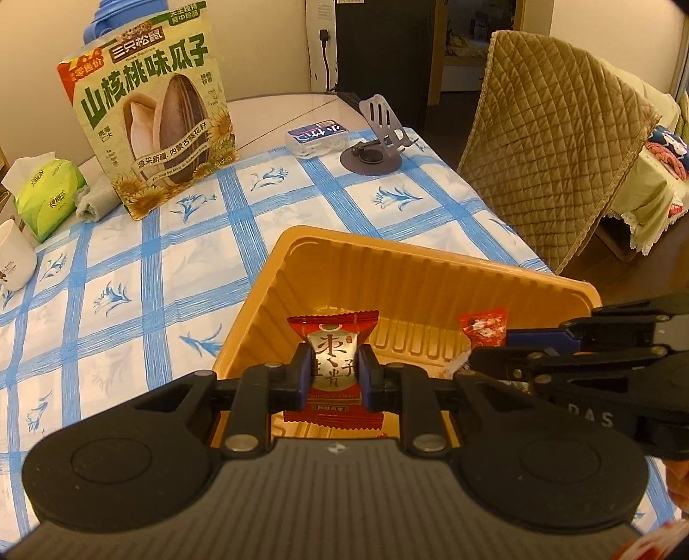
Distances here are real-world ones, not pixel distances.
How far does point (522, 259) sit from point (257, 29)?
1.005 metres

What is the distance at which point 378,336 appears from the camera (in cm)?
26.2

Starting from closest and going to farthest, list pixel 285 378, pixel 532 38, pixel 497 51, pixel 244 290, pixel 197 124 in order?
pixel 285 378 < pixel 244 290 < pixel 197 124 < pixel 532 38 < pixel 497 51

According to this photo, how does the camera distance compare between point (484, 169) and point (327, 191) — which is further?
point (484, 169)

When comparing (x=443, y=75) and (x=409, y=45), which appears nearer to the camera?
(x=409, y=45)

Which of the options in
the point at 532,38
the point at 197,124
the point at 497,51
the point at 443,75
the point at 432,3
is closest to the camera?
the point at 197,124

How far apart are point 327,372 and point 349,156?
36.6 centimetres

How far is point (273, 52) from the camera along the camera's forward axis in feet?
2.853

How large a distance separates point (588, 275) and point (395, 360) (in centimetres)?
150.7

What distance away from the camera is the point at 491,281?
226 mm

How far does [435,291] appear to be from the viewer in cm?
24.5

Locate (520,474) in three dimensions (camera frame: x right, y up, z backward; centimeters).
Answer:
(3.5, -3.8, -4.4)

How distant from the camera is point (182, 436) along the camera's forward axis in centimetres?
5.8

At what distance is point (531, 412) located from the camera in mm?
63

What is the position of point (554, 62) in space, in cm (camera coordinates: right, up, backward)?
(46.1, 44.3, -44.8)

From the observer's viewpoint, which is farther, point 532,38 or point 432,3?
point 432,3

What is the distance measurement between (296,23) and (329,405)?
111.3 cm

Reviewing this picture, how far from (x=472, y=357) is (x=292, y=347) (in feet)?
0.452

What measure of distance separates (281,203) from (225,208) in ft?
0.233

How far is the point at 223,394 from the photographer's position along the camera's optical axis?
90 millimetres

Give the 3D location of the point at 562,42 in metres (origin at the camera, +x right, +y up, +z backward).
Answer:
(0.471, 0.479, -0.409)

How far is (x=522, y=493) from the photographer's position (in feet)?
0.130

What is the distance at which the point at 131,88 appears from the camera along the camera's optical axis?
0.269m
